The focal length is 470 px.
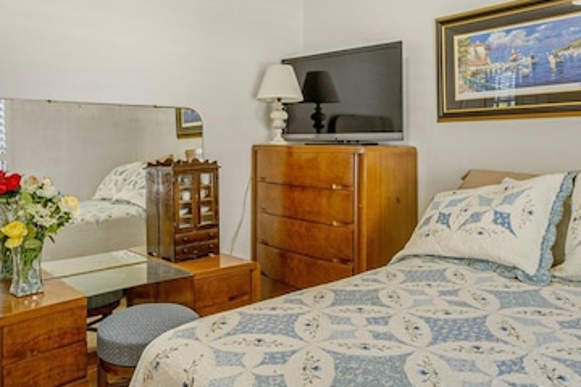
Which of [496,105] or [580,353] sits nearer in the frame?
[580,353]

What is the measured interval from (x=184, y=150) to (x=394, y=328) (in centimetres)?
202

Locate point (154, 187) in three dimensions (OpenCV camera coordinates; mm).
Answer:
(-817, -45, 2861)

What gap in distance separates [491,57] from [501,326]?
1.73m

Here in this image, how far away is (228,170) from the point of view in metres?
3.35

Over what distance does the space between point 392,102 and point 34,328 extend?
7.24ft

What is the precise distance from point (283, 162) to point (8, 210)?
158 cm

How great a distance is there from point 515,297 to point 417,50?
6.00ft

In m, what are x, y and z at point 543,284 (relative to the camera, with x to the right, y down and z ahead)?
(0.94, 0.33, 1.78)

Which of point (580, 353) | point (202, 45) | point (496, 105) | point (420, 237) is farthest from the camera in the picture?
point (202, 45)

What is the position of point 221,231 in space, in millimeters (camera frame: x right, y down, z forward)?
(-477, 252, 3357)

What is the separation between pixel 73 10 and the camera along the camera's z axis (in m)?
2.54

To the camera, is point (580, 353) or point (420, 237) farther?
point (420, 237)

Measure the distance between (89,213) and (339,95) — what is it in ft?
5.68

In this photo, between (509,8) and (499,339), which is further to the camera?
(509,8)

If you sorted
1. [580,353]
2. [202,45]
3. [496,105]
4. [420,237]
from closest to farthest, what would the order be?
[580,353]
[420,237]
[496,105]
[202,45]

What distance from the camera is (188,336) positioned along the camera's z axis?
1355 millimetres

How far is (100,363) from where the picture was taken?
223cm

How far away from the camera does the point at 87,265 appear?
2.69 metres

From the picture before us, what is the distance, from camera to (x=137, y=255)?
2.87 m

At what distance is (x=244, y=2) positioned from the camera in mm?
3324

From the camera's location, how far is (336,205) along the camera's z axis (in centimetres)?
280

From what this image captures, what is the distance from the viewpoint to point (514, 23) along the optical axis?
2.46m
